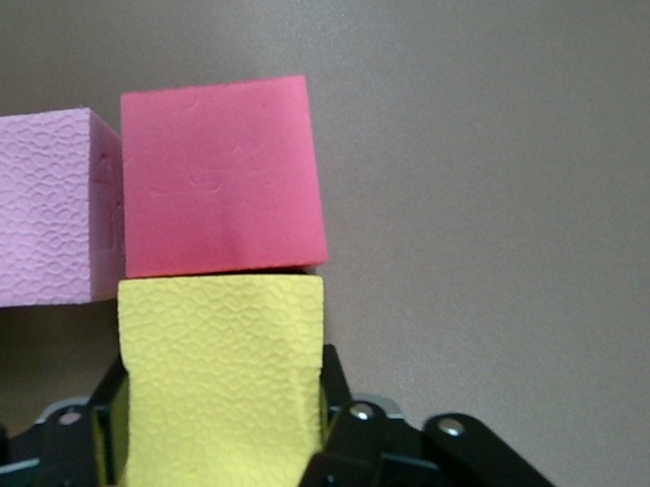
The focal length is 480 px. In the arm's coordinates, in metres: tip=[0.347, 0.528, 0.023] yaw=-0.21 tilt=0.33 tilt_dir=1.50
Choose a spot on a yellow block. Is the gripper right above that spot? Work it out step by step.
Yellow block: at (221, 350)
Where the gripper would land: (229, 367)
Gap right in the image ~ 0.000 m
Gap up in the image ~ 0.008 m
Image right, in the arm's axes = (cos(yaw), sin(yaw)) = (cos(-0.21), sin(-0.21)) = (0.978, -0.208)
Image up, in the arm's axes = (-sin(yaw), cos(yaw)) = (0.208, 0.978)
Move = gap right * image right + gap up * image up = 0.000 * (0.978, -0.208) + 0.008 * (0.208, 0.978) = (0.002, 0.008) m
Goal = tip + move = (0.347, 0.528) + (0.002, 0.008) = (0.349, 0.536) m
Distance to move = sqrt(0.002**2 + 0.008**2) = 0.008 m
Lined up (within 0.02 m)? 0.008 < 0.02, so yes
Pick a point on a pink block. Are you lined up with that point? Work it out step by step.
Pink block: at (221, 184)
Where the gripper would land: (229, 367)
Gap right in the image ~ 0.001 m
Gap up in the image ~ 0.057 m
Image right, in the arm's axes = (cos(yaw), sin(yaw)) = (cos(-0.21), sin(-0.21)) = (0.978, -0.208)
Image up, in the arm's axes = (-sin(yaw), cos(yaw)) = (0.208, 0.978)
Move = gap right * image right + gap up * image up = 0.001 * (0.978, -0.208) + 0.057 * (0.208, 0.978) = (0.013, 0.056) m
Goal = tip + move = (0.347, 0.528) + (0.013, 0.056) = (0.360, 0.584) m
Distance to move = sqrt(0.013**2 + 0.056**2) = 0.057 m
Lined up (within 0.02 m)? 0.057 >= 0.02, so no
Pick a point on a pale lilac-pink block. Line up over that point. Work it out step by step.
Pale lilac-pink block: at (11, 201)
Where the gripper would land: (229, 367)
Gap right in the image ~ -0.060 m
Gap up in the image ~ 0.052 m
Image right, in the arm's axes = (cos(yaw), sin(yaw)) = (cos(-0.21), sin(-0.21)) = (0.978, -0.208)
Image up, in the arm's axes = (-sin(yaw), cos(yaw)) = (0.208, 0.978)
Move = gap right * image right + gap up * image up = -0.060 * (0.978, -0.208) + 0.052 * (0.208, 0.978) = (-0.048, 0.063) m
Goal = tip + move = (0.347, 0.528) + (-0.048, 0.063) = (0.299, 0.591) m
Distance to move = sqrt((-0.048)**2 + 0.063**2) = 0.079 m
Lined up to begin with (within 0.02 m)? 0.079 >= 0.02, so no
